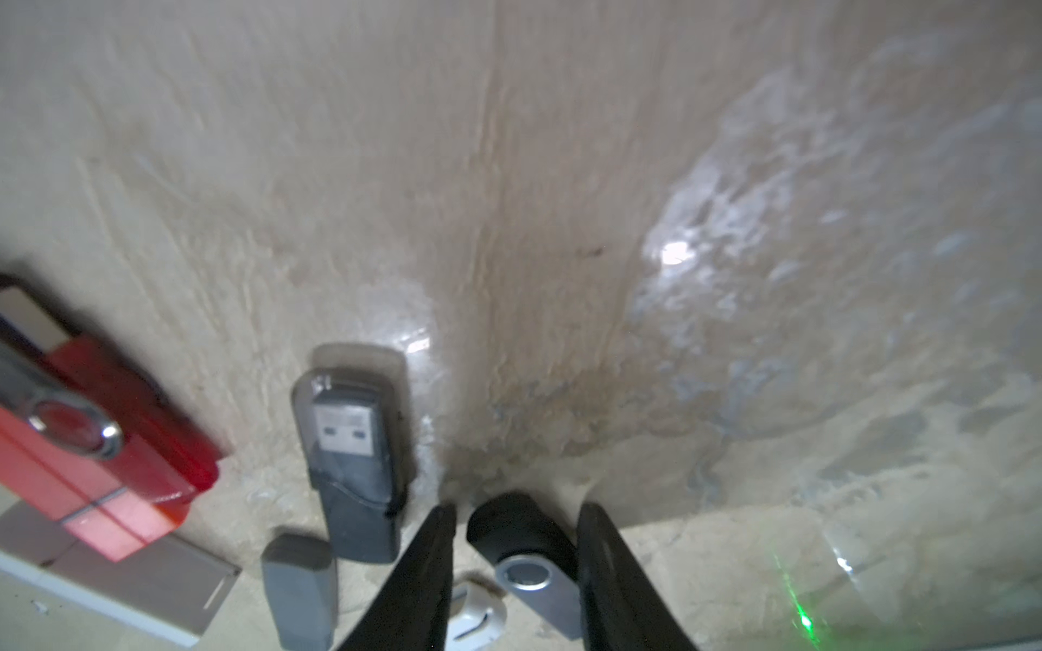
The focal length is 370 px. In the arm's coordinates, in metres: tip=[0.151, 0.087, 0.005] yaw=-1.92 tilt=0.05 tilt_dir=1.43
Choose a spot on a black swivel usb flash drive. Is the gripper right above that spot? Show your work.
Black swivel usb flash drive: at (527, 543)
Spot straight below the gripper: (517, 530)
Gap right in the image ~ 0.003 m
Gap up in the image ~ 0.001 m
Image right, in the arm's axes = (cos(yaw), sin(yaw)) = (cos(-1.92), sin(-1.92)) = (-0.342, -0.940)
Image up, in the arm's axes = (-sin(yaw), cos(yaw)) = (0.940, -0.342)
Move = gap right * image right + gap up * image up = 0.003 * (-0.342, -0.940) + 0.001 * (0.940, -0.342) = (0.000, -0.003) m
New position = tip + move = (0.151, 0.087) + (0.000, -0.003) = (0.151, 0.084) m
Length of the move = sqrt(0.000**2 + (-0.003)**2) = 0.003 m
Lined up (within 0.02 m)? 0.003 < 0.02, so yes
